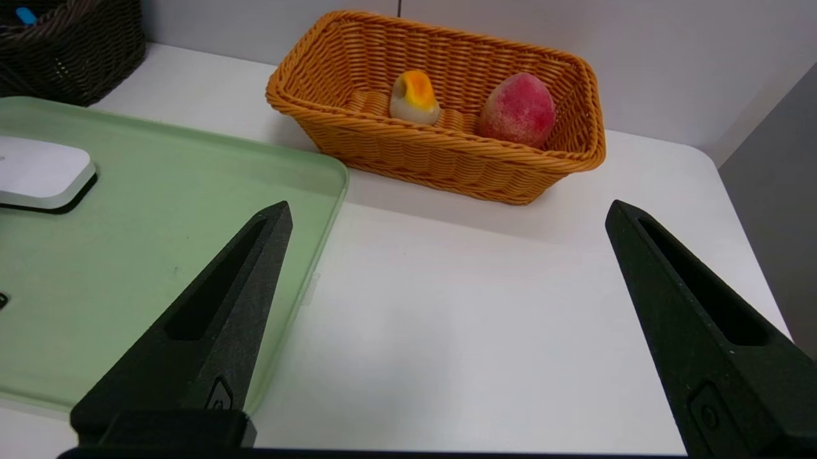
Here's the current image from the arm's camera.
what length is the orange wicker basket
roughly 0.292 m
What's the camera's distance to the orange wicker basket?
roughly 0.473 m
